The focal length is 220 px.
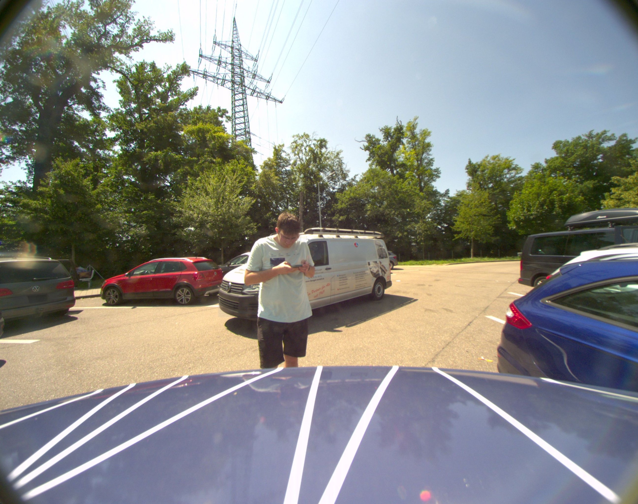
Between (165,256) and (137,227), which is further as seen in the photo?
(137,227)

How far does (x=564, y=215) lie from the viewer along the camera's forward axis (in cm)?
2307

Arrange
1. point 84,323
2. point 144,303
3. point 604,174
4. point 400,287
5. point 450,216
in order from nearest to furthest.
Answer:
point 84,323, point 144,303, point 400,287, point 450,216, point 604,174

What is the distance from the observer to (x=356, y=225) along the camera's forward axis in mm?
26469

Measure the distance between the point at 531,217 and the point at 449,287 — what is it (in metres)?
24.2

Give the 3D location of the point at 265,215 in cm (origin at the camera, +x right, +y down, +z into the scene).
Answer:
(-588, -424, 2415)

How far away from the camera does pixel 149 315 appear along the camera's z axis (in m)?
6.41

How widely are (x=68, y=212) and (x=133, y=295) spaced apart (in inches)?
359

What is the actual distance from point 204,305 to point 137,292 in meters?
1.94

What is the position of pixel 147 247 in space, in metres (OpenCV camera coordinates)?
(-15.07, -0.60, 19.54)

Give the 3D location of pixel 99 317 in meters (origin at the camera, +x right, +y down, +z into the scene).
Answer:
(-6.23, 1.78, 6.32)

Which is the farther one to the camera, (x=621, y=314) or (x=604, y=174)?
(x=604, y=174)

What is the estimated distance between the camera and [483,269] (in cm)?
1652

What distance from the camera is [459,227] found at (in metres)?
27.5

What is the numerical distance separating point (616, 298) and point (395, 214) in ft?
87.6

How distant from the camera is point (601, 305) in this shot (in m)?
1.37

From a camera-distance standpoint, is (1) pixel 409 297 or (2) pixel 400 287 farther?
(2) pixel 400 287

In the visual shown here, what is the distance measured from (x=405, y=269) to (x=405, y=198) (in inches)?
612

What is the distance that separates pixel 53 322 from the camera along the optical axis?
19.3 ft

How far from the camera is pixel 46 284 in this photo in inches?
220

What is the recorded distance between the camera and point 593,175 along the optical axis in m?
45.8

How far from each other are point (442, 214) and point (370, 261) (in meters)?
35.8

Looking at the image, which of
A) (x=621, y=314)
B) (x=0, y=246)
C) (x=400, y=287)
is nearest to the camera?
(x=621, y=314)
